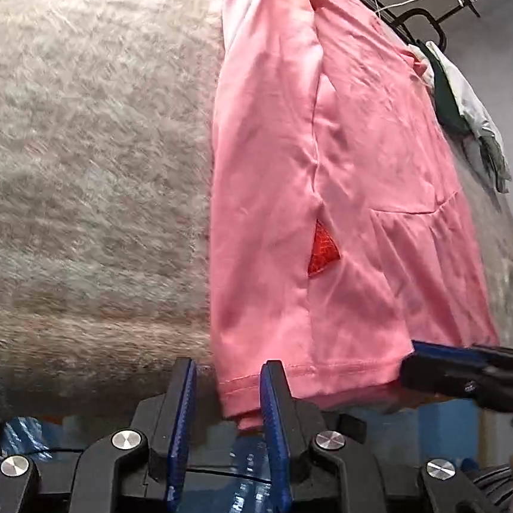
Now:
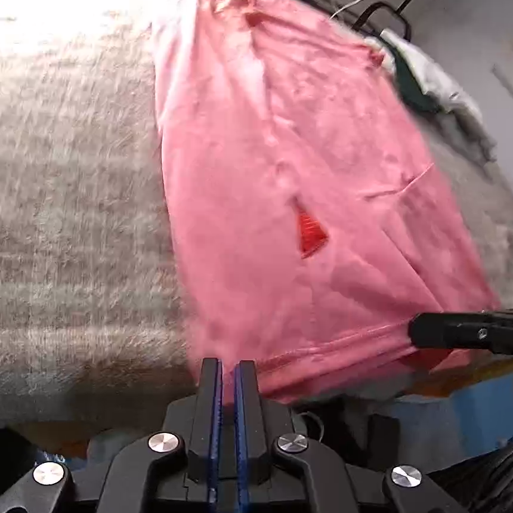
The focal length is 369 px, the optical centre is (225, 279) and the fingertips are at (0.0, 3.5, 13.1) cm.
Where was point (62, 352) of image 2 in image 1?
[104, 350]
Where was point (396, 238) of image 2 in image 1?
[427, 260]
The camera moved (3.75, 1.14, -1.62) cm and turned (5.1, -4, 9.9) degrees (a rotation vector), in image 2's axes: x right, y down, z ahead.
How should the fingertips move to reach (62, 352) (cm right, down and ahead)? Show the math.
In image 1: (104, 350)
Lens distortion: too large to triangulate
Estimated depth ≈ 13.5 cm
Right of the camera ≈ -6.5 cm
Down from the camera ≈ 2.9 cm
Offset = (right, down, depth) - fingertips = (-6.5, 2.9, 13.5) - (0.0, 3.5, 13.1) = (-6.5, -0.6, 0.4) cm
Would closing now pinch that exact spot? no
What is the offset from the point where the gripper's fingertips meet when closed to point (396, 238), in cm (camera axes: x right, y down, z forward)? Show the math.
In image 1: (427, 260)
Lens distortion: too large to triangulate
Estimated depth ≈ 24.5 cm
Right of the camera ≈ 12.4 cm
Down from the camera ≈ -3.0 cm
Offset = (right, down, depth) - fingertips = (12.4, -3.0, 24.5) - (0.0, 3.5, 13.1) = (12.4, -6.5, 11.4) cm
Would closing now pinch that exact spot? no
